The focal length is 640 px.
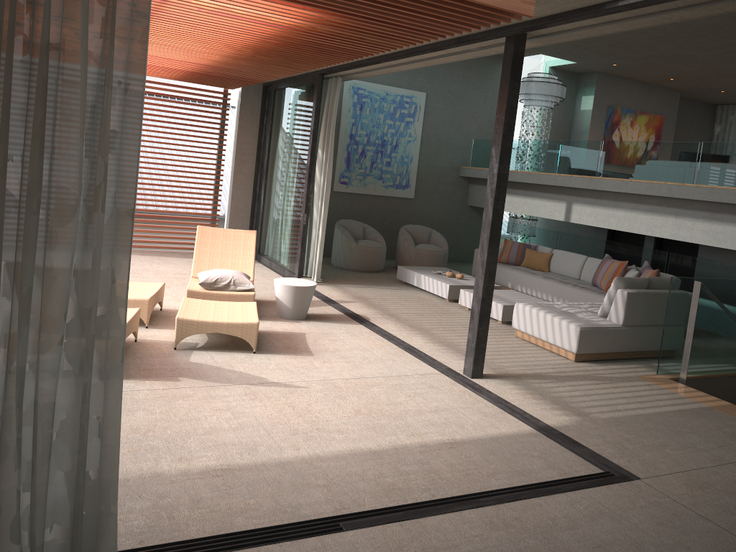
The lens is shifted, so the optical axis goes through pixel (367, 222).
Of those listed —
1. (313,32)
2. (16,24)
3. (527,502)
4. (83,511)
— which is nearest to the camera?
(16,24)

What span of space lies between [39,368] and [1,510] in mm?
500

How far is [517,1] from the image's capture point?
3965mm

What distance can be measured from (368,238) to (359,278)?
4.26 feet

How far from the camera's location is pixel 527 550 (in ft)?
9.72

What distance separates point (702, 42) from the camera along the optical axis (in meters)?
10.2

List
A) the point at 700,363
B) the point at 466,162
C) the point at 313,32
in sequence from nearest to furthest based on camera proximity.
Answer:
the point at 313,32, the point at 700,363, the point at 466,162

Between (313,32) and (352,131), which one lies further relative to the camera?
(352,131)

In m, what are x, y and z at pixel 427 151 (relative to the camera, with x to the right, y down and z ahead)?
(1.16, -1.40, 12.45)

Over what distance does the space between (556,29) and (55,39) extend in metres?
3.98

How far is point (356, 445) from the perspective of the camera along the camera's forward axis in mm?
3928

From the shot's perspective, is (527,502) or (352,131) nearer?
(527,502)

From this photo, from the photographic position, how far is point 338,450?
384cm

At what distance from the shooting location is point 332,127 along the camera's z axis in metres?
8.91

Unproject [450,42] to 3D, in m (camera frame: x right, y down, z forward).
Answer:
(0.75, -1.64, 5.80)

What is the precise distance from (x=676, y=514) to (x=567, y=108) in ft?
37.8

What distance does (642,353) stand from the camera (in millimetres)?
6794

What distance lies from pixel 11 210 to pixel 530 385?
175 inches

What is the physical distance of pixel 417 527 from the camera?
3058mm

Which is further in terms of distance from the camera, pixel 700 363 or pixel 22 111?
pixel 700 363

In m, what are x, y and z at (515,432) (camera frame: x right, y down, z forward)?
(1.03, 1.46, 4.43)

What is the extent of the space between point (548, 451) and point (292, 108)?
6.63m

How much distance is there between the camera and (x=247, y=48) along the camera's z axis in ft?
21.2
